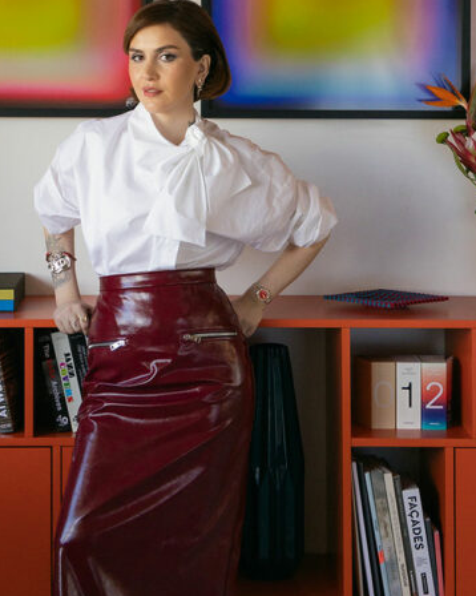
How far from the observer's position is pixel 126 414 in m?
3.21

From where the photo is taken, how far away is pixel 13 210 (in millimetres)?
3884

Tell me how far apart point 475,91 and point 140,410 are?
132 cm

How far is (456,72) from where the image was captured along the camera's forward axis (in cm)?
383

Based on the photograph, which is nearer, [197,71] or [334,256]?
[197,71]

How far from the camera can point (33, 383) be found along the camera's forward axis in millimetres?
3555

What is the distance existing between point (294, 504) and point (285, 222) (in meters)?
0.76

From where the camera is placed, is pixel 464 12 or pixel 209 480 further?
pixel 464 12

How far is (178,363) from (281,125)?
942 mm

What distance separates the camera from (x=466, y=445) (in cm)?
356

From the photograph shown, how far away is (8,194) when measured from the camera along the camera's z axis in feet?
12.7

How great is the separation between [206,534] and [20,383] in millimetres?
779

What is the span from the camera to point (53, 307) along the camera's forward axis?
3.67m

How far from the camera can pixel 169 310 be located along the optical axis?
3207 mm

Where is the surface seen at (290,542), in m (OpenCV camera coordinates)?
(0.13, 0.62, 3.66)

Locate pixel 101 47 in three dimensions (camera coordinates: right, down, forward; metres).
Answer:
(-0.37, -0.69, 3.80)

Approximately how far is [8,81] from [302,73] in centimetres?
81

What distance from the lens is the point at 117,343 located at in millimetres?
3224

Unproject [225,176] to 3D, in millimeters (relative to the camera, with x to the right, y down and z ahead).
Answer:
(-29, -280, 3212)

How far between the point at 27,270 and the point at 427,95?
1214mm
